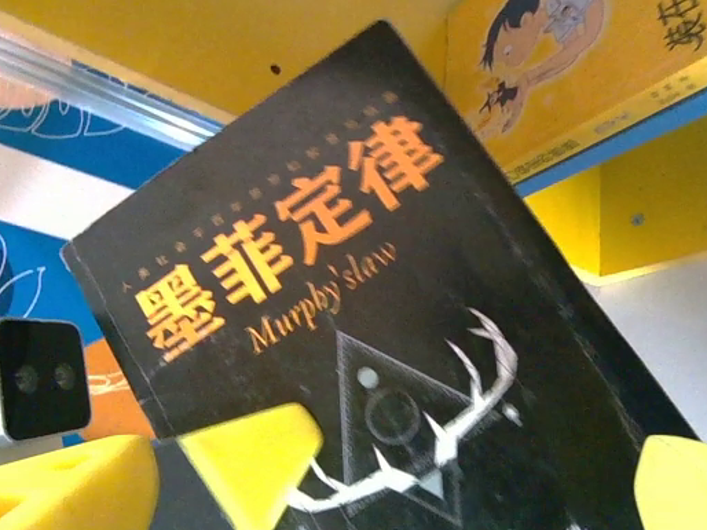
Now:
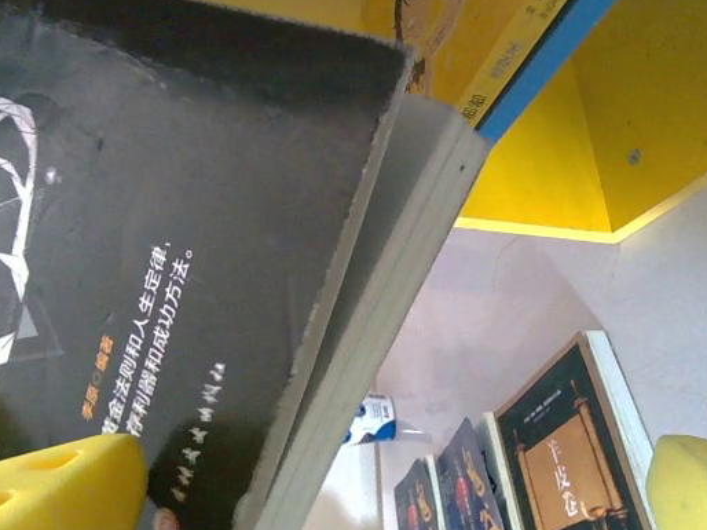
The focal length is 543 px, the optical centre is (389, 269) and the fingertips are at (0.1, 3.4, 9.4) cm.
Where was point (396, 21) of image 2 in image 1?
[489, 40]
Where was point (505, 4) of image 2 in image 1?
[629, 80]
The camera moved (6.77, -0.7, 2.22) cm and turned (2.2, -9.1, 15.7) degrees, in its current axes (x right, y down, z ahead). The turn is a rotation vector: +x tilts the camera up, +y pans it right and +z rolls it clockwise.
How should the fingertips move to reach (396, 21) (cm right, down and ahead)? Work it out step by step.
In image 1: (489, 40)
Lens distortion: small
Without the rotation = (489, 40) rotated by (-2.2, 9.1, -15.7) degrees = (513, 26)
Disparity in x = 513 - 396 = 117 px
Pixels from centre = 513 - 389 = 124 px
Depth = (focal length * move right - pixels from centre * move ahead) / disparity = (543 * 6.77 - 124 * 2.22) / 117 = (3676.11 - 275.28) / 117 = 3400.83 / 117 = 29.1 cm
Right of the camera = (x - centre x) * depth / focal length = (396 - 389) * 29.1 / 543 = 0.4 cm
Down from the camera = (y - centre y) * depth / focal length = (21 - 269) * 29.1 / 543 = -13.3 cm
Offset = (right, down, depth) - fingertips = (0.4, -13.3, 29.1) - (0.1, 3.4, 9.4) = (0.3, -16.7, 19.7) cm
Is that point where the fingertips would close? no
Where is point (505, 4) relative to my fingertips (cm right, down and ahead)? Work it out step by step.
In image 1: (629, 80)
Lens distortion: small
Without the rotation = (629, 80) rotated by (-2.2, 9.1, -15.7) degrees = (671, 16)
Disparity in x = 671 - 505 = 166 px
Pixels from centre = 671 - 389 = 282 px
Depth = (focal length * move right - pixels from centre * move ahead) / disparity = (543 * 6.77 - 282 * 2.22) / 166 = (3676.11 - 626.04) / 166 = 3050.07 / 166 = 18.4 cm
Right of the camera = (x - centre x) * depth / focal length = (505 - 389) * 18.4 / 543 = 3.9 cm
Down from the camera = (y - centre y) * depth / focal length = (4 - 269) * 18.4 / 543 = -9.0 cm
Offset = (right, down, depth) - fingertips = (3.9, -9.0, 18.4) - (0.1, 3.4, 9.4) = (3.8, -12.4, 9.0) cm
Is that point where the fingertips would close? no
